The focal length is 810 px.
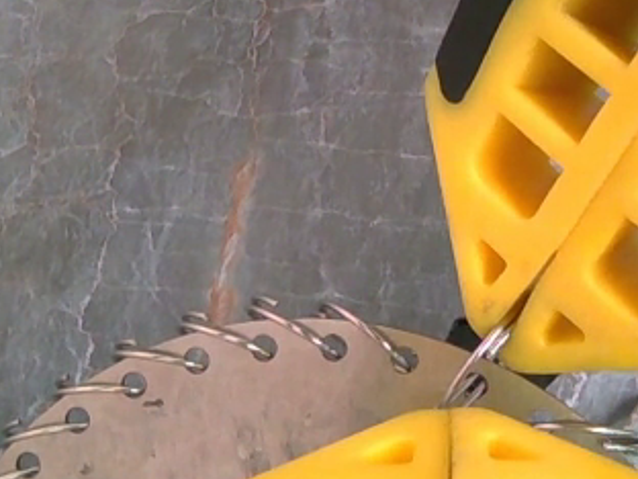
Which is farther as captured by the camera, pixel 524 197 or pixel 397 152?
pixel 397 152

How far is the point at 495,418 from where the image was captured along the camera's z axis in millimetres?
87

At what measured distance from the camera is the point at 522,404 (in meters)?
0.117

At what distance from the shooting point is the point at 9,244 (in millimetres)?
204

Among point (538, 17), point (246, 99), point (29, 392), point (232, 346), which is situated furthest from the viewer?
point (246, 99)

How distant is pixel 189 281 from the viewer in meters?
0.199

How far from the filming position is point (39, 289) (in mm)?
200

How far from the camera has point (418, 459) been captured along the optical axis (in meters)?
0.079

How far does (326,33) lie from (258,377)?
11.8 centimetres

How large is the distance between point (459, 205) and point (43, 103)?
0.487ft

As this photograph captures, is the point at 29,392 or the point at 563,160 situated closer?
the point at 563,160

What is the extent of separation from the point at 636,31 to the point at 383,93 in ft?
0.433

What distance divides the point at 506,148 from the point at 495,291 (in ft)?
0.062

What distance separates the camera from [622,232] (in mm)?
90

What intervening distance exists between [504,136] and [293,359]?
55mm

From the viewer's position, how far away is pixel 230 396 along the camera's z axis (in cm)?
13.5

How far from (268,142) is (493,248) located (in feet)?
0.381

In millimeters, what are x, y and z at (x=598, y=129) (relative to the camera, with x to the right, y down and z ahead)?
(30, -12, 83)

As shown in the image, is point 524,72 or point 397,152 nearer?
point 524,72

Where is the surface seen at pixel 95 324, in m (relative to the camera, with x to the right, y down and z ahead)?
(-0.050, 0.019, 0.196)

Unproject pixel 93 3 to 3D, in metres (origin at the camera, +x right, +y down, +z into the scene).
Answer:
(-0.062, -0.066, 0.227)

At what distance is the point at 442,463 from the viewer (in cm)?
7.8

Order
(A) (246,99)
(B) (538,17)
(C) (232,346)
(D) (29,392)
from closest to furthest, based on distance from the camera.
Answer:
1. (B) (538,17)
2. (C) (232,346)
3. (D) (29,392)
4. (A) (246,99)
